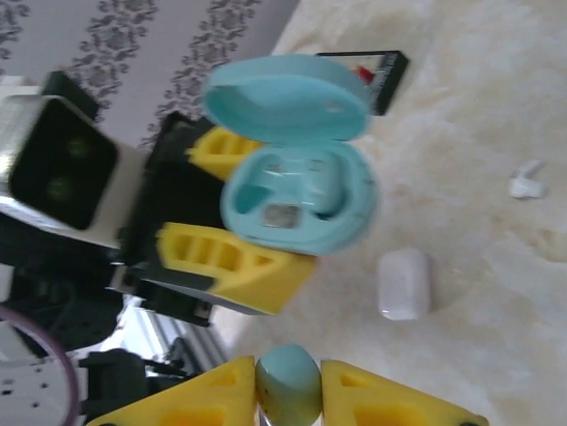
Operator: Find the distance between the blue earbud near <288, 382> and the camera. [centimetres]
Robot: The depth is 8.1cm.
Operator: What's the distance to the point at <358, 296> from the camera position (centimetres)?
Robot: Looks like 38.5cm.
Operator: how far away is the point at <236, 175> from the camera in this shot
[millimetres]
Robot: Its depth is about 159mm.
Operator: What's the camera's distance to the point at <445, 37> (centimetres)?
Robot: Estimated at 41.3cm.
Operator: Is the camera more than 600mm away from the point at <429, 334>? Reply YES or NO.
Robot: NO
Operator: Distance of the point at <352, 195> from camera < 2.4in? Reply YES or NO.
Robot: NO
